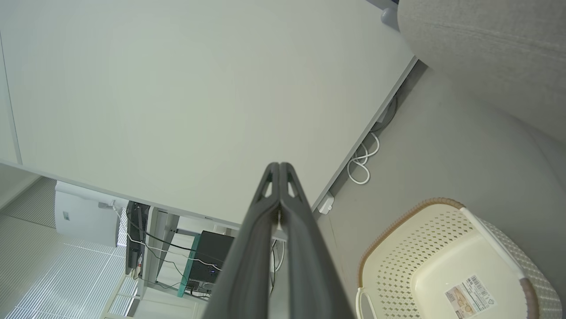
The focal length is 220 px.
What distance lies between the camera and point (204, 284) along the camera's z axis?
176.1cm

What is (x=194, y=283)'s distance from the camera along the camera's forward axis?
175.0 cm

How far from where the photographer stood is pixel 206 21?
1.874 feet

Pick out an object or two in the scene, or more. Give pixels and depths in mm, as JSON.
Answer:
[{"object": "basket", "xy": [424, 248], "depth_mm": 468}]

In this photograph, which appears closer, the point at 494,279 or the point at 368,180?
the point at 494,279

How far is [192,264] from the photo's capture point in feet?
5.965

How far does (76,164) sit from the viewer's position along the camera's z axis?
2.552 feet

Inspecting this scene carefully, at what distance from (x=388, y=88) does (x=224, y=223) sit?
859 mm

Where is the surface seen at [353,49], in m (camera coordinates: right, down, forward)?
(0.211, -0.320, 0.632)

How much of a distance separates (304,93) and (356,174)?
1.315 feet

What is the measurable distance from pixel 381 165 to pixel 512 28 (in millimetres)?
622

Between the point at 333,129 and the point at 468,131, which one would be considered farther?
the point at 333,129

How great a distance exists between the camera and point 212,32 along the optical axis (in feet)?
1.921

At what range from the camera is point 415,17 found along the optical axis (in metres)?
0.312

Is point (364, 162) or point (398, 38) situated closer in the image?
point (398, 38)

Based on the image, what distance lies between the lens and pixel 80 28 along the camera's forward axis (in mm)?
548

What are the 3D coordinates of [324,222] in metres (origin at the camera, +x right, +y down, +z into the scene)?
(0.197, 0.296, 0.983)

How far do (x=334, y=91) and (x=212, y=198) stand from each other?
641mm
